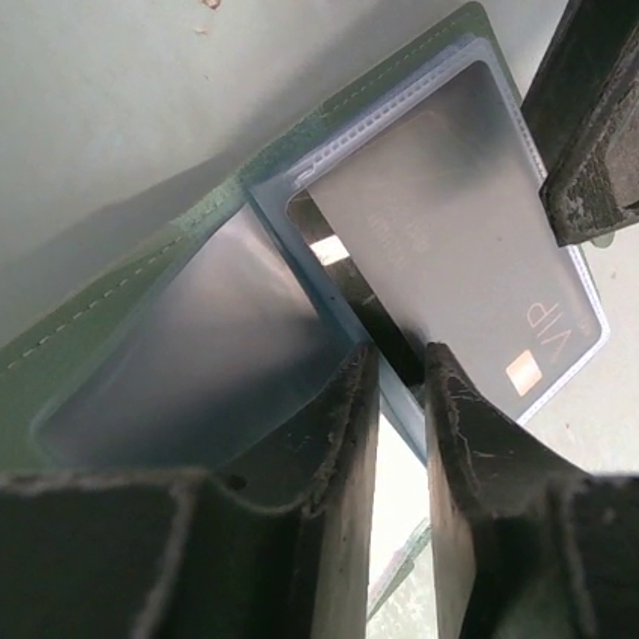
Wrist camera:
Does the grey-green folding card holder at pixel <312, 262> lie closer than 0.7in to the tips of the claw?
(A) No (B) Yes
(A) No
